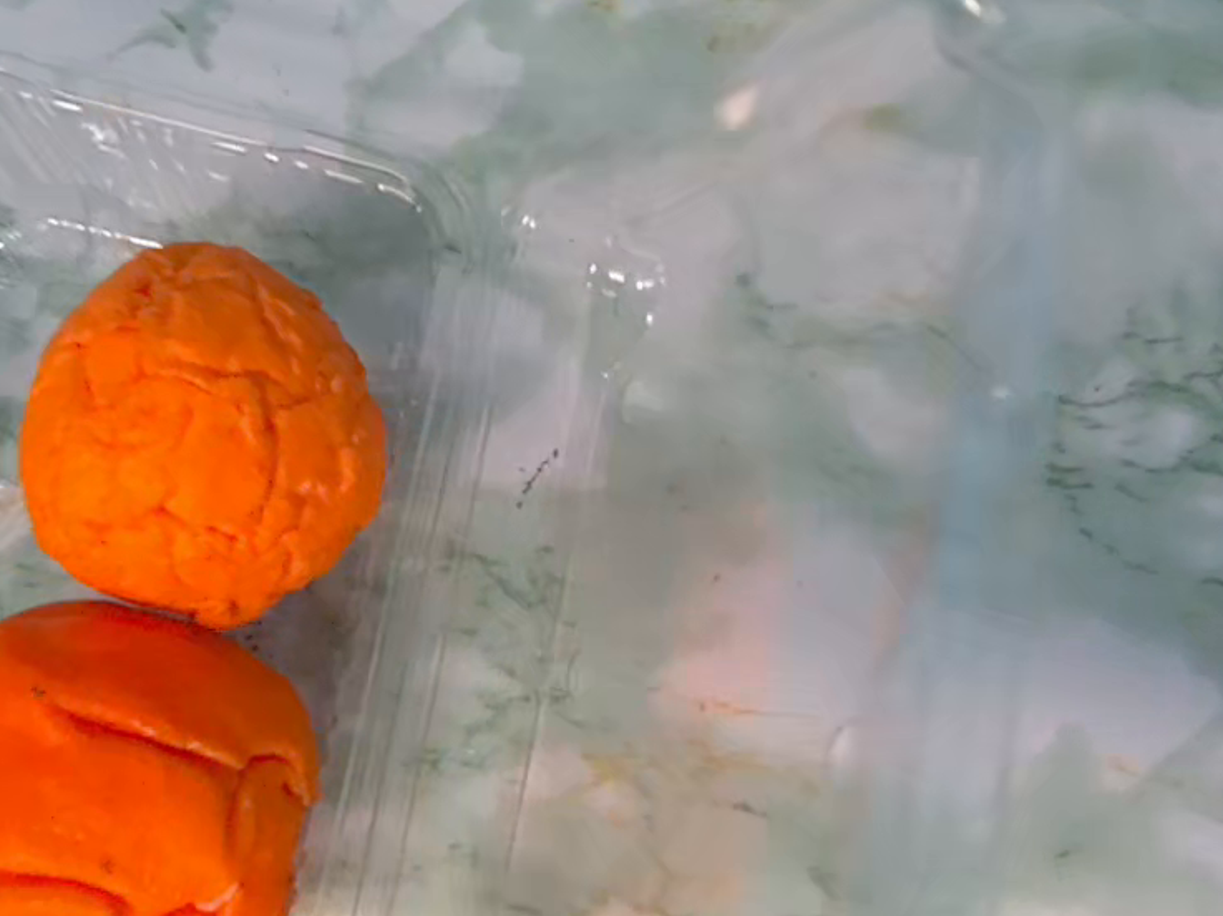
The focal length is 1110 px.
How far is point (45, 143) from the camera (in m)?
0.292
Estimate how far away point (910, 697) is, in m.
0.240
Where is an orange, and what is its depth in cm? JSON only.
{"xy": [206, 435], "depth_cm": 20.6}
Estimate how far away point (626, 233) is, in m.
0.267
